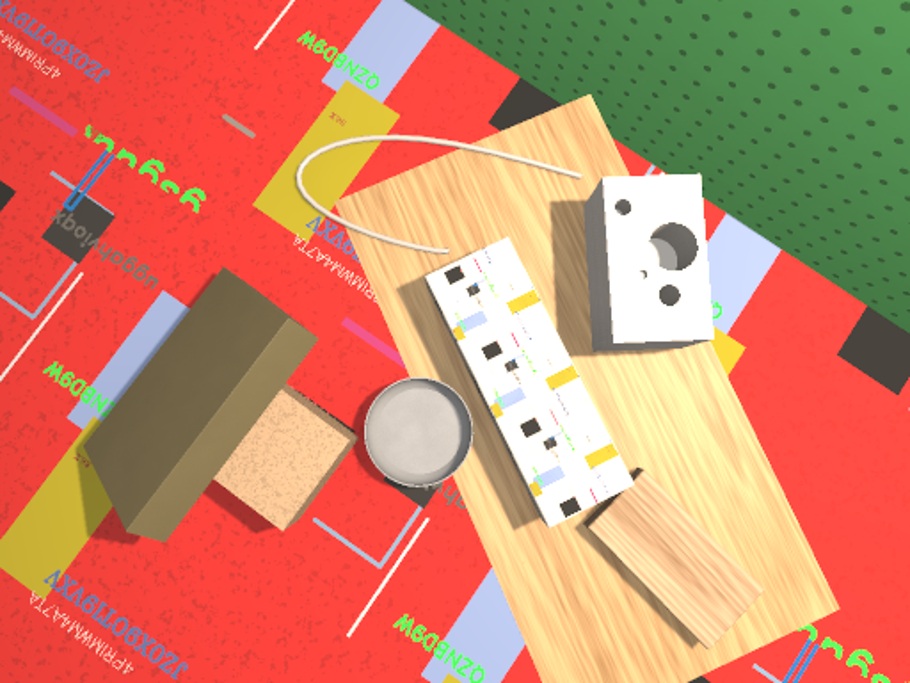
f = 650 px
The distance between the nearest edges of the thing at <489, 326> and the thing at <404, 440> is 13 millimeters.
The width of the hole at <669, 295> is 15 millimeters.
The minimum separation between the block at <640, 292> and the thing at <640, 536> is 87 millimeters.
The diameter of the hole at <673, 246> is 33 millimeters.
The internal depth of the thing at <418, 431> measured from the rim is 16 millimeters.
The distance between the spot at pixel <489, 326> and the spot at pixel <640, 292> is 103 millimeters.
